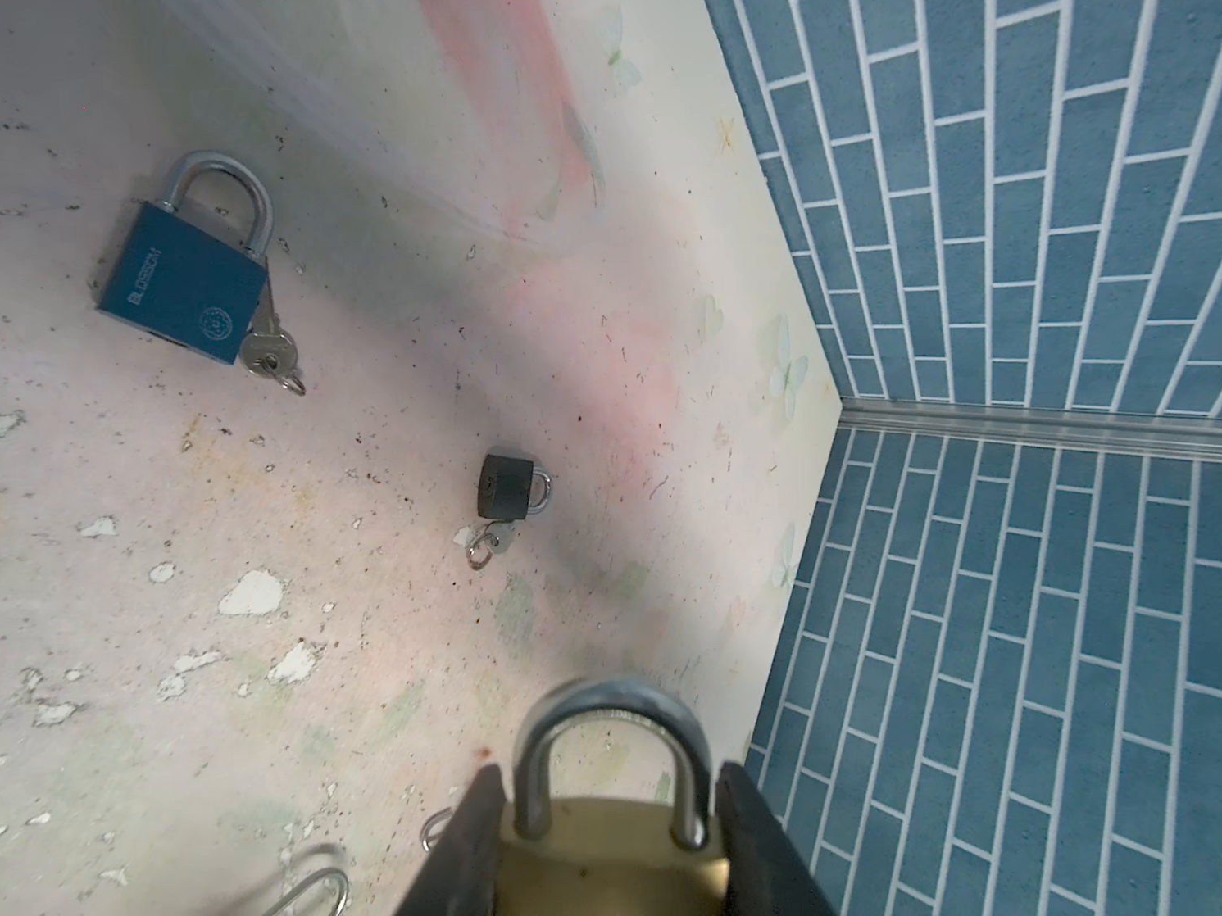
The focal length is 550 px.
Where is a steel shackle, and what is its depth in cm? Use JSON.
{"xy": [620, 699], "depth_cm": 8.3}
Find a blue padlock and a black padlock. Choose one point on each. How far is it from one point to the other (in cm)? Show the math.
Blue padlock: pixel (188, 286), depth ≈ 17.8 cm
Black padlock: pixel (505, 494), depth ≈ 29.9 cm
Offset across the image ≈ 10.6 cm
Depth offset = 29.9 - 17.8 = 12.1 cm
Distance = √(offset across the image² + depth offset²) = √(10.6² + 12.1²) = 16.1 cm
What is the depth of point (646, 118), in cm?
37.1
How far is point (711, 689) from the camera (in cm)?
56.9
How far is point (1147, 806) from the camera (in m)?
0.533
